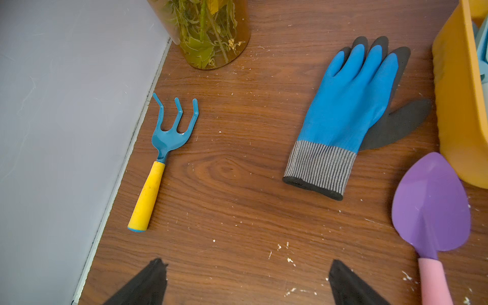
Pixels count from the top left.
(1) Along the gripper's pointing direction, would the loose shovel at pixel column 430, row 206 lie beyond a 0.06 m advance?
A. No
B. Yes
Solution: B
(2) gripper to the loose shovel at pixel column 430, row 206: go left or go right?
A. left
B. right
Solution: B
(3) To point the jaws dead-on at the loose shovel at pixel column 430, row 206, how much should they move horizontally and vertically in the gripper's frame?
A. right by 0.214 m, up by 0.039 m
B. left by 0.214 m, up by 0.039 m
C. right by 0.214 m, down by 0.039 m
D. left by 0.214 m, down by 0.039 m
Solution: C
